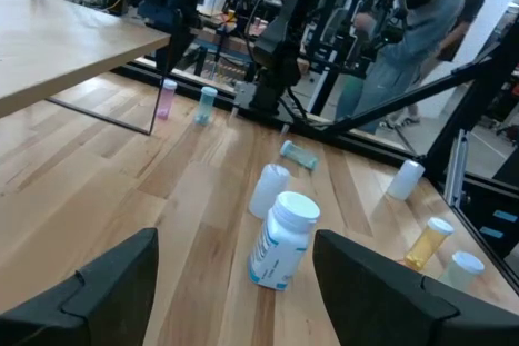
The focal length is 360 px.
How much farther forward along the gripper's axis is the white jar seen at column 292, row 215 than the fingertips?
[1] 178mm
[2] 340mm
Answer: 1
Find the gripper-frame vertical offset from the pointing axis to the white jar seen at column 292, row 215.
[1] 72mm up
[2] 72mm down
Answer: 2
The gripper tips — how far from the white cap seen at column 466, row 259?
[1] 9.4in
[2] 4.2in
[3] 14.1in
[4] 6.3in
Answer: 3
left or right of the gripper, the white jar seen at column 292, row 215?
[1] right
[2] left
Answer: 1
